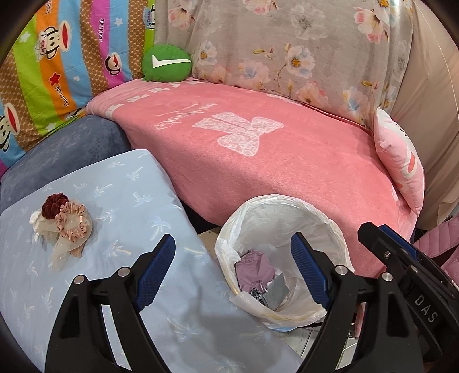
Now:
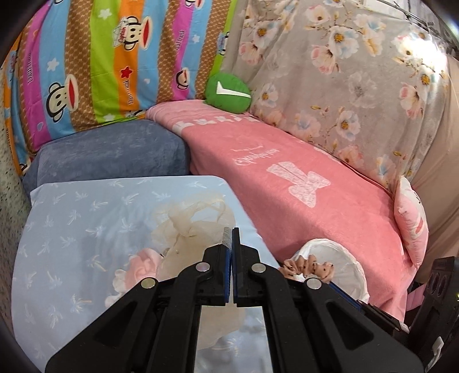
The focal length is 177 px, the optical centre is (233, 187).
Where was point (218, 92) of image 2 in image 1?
[154, 65]
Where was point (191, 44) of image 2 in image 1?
[114, 28]
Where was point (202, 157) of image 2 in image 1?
[131, 134]
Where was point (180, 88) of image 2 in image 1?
[113, 74]
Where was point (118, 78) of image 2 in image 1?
[48, 87]
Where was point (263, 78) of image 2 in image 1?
[198, 38]
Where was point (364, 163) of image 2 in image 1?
[329, 100]
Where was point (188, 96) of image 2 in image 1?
[125, 79]
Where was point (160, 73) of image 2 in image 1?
[88, 66]
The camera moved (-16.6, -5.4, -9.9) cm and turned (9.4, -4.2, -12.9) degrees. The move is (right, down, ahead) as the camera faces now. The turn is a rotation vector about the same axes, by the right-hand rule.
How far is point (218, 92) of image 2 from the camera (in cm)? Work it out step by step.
Match in image 1: (154, 65)
Lens distortion: too large to triangulate
Depth by eye ≈ 111.7 cm
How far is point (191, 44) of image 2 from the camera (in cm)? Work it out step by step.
Match in image 1: (114, 28)
Lens distortion: too large to triangulate
Depth by eye ≈ 77.9 cm
